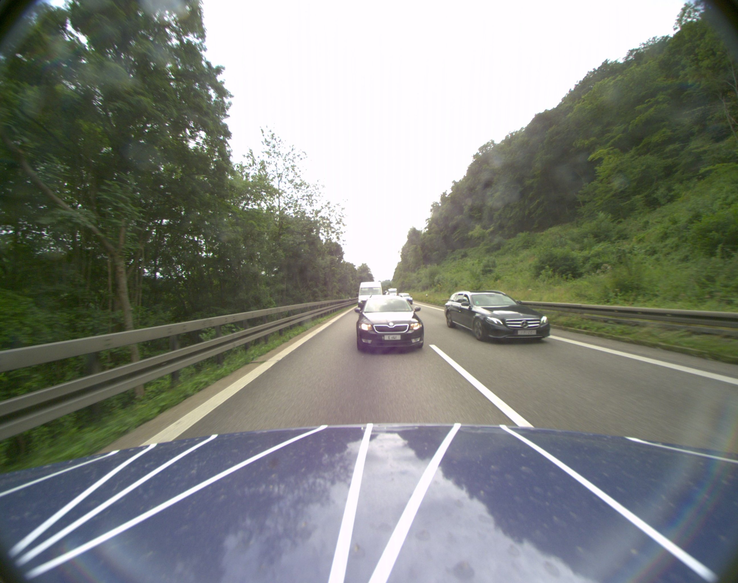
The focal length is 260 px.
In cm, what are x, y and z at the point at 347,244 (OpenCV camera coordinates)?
(-227, -499, 2570)

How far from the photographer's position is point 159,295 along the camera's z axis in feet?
46.2

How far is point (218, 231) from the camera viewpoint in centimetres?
1253

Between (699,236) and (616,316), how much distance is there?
22.0m

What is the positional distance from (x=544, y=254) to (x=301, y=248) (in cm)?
3076

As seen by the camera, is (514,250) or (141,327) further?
(514,250)

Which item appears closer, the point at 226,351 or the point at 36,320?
the point at 226,351

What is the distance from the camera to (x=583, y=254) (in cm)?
3629

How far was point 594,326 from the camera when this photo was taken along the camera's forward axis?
26.1ft

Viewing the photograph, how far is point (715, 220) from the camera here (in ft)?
60.6

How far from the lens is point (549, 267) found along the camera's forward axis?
27932mm

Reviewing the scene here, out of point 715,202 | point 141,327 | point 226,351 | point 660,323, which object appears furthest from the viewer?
point 715,202

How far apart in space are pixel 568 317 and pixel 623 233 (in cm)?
4476

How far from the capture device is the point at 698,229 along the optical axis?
19537mm

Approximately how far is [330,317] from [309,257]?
1550cm

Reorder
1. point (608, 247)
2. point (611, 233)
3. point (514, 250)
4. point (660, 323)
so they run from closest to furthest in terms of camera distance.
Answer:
point (660, 323) → point (608, 247) → point (611, 233) → point (514, 250)

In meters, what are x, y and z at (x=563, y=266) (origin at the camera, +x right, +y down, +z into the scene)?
(24.35, -3.55, 32.69)

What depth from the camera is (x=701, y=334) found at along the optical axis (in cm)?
564

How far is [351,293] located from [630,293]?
66.6 metres

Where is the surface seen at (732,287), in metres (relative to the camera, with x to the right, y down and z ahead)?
(12.47, -0.24, 8.92)

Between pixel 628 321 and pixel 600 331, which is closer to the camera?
pixel 628 321

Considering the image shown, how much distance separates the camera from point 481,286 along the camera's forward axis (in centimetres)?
3019

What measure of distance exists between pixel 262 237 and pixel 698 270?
83.5 feet
